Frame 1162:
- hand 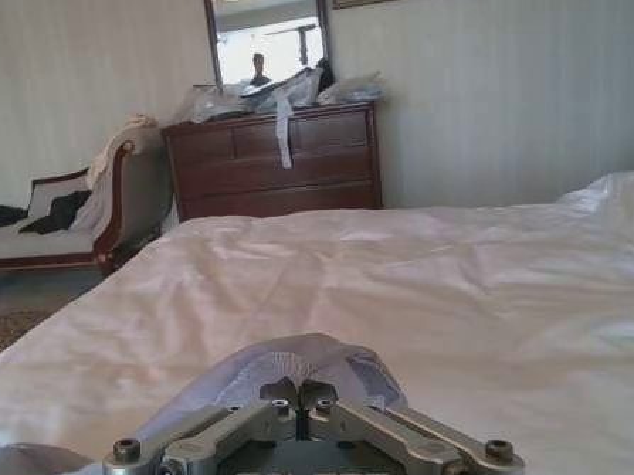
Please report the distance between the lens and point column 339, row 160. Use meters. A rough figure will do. approximately 3.0 m
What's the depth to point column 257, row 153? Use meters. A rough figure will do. approximately 3.1 m
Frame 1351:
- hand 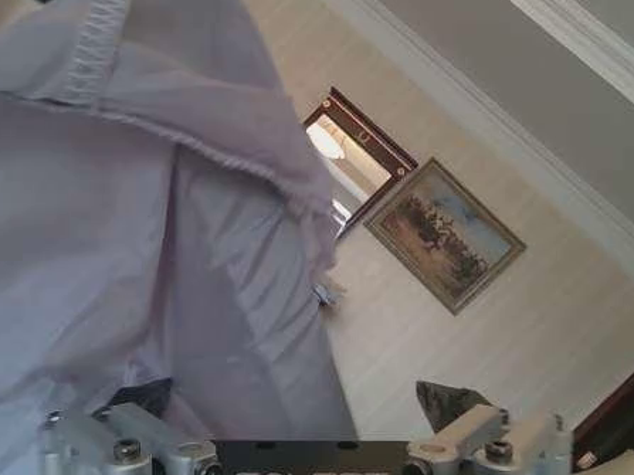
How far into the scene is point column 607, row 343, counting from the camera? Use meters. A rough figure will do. approximately 3.5 m
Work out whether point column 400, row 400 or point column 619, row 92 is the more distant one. point column 400, row 400
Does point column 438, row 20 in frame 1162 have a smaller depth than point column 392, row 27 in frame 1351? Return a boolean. true
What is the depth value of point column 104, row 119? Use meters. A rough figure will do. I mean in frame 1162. approximately 3.6 m
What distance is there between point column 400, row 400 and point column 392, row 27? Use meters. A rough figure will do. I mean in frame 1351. approximately 2.4 m
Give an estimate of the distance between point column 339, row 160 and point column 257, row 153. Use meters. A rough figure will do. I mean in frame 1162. approximately 0.5 m
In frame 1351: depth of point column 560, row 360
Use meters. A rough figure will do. approximately 3.5 m
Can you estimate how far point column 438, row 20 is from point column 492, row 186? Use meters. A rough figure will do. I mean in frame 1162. approximately 1.0 m
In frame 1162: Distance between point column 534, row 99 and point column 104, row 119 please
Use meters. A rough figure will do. approximately 2.7 m
